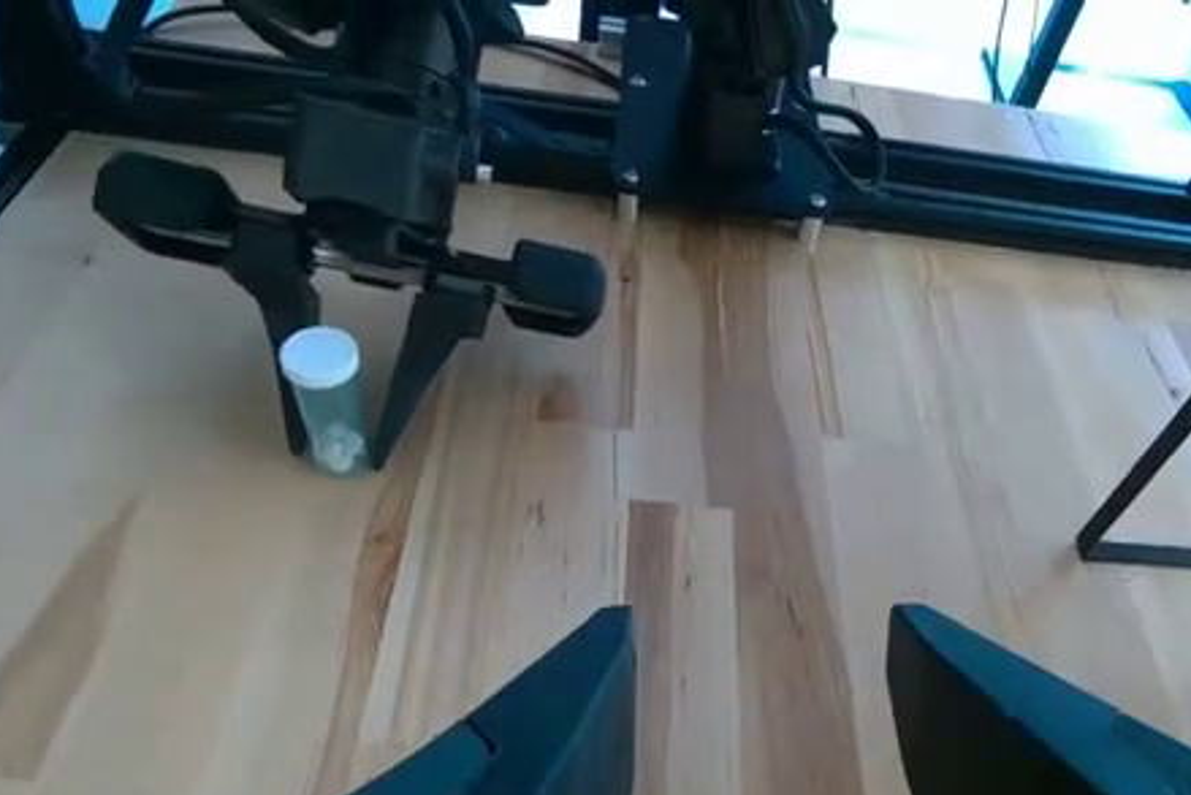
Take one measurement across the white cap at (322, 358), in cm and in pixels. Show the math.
Physical span: about 2.7 cm
Edges: (280, 358), (359, 358)
Span in the image = 359 - 280 = 79 px
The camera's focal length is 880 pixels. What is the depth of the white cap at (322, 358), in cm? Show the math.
Distance from the camera = focal length * physical span / span in the image = 880 * 2.7 / 79 = 30.1 cm
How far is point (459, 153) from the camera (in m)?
0.324
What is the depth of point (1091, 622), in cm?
36.9
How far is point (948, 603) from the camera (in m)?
0.365
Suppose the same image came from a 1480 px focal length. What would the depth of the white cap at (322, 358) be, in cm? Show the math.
Distance from the camera = focal length * physical span / span in the image = 1480 * 2.7 / 79 = 50.6 cm
